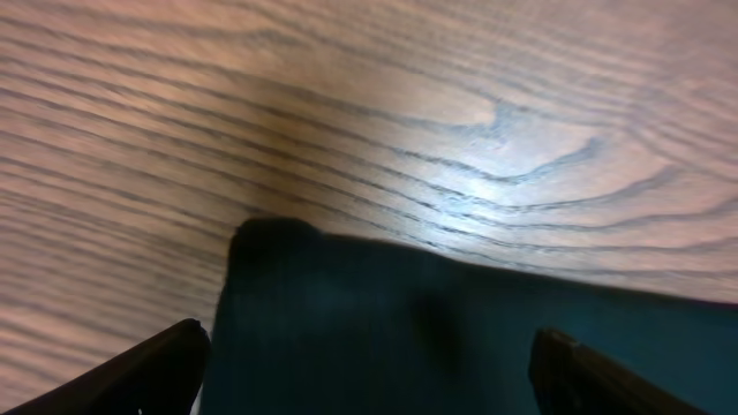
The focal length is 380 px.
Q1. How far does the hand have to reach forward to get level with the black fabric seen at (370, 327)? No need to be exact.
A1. The black fabric seen at (370, 327) is 3 centimeters ahead.

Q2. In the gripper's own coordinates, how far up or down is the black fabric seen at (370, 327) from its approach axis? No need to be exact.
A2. The up/down offset of the black fabric seen at (370, 327) from the tool axis, in the gripper's frame, is 3 centimeters down.

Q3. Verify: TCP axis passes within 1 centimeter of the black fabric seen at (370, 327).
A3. no

